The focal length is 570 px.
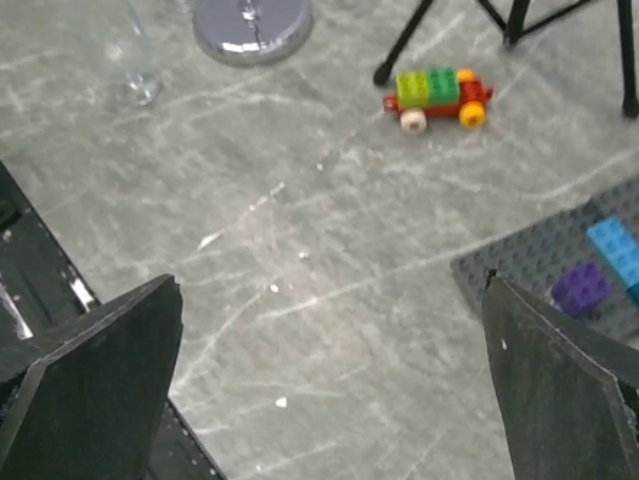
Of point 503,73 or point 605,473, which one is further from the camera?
point 503,73

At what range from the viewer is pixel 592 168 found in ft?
1.88

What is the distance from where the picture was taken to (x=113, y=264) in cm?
57.1

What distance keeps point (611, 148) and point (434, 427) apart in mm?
350

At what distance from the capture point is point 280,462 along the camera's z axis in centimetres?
47.9

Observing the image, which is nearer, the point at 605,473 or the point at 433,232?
the point at 605,473

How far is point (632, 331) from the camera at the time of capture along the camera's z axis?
480mm

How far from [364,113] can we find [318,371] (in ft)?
0.95

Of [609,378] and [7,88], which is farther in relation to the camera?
[7,88]

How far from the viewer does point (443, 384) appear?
0.49m

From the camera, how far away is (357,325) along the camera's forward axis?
523 millimetres

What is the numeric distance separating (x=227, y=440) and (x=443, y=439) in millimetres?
183

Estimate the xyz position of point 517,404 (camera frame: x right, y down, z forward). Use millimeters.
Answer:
(42, 35, 117)

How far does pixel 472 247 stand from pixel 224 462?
11.72 inches

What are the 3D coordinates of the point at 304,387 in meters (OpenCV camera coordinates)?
(-0.013, 0.130, 0.503)

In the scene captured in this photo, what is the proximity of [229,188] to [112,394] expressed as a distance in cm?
49.7

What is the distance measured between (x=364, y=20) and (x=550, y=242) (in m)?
0.36

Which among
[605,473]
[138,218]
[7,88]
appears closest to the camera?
[605,473]

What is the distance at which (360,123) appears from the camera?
62.0 centimetres

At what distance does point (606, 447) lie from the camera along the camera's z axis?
7.6 cm

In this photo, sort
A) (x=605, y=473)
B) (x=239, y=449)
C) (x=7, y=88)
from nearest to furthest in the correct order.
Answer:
(x=605, y=473), (x=239, y=449), (x=7, y=88)

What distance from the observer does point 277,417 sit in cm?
49.4

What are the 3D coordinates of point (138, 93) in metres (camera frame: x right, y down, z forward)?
(-0.212, -0.172, 0.665)
